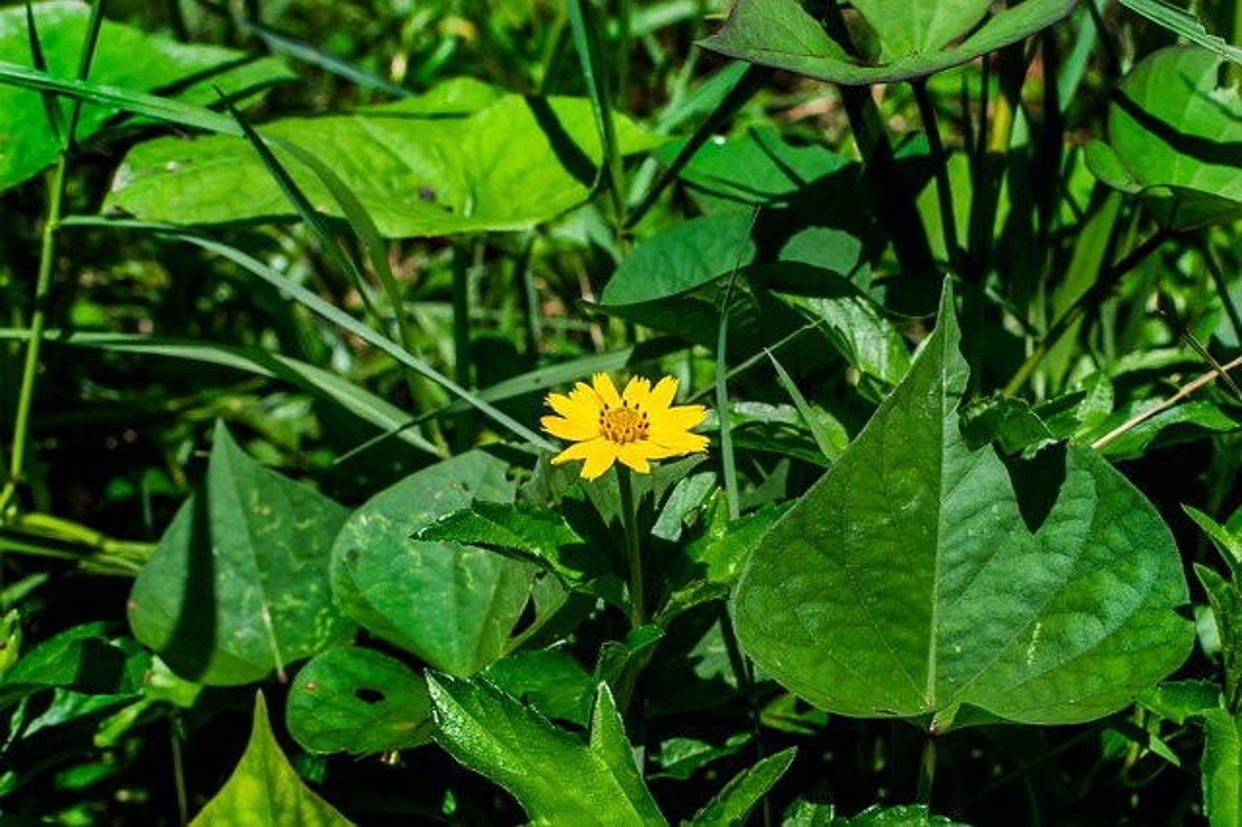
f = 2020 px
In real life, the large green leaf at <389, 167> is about 102mm long.
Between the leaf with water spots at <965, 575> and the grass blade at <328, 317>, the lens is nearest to the leaf with water spots.
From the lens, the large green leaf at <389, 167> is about 379mm away.
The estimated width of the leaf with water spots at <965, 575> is 59mm.
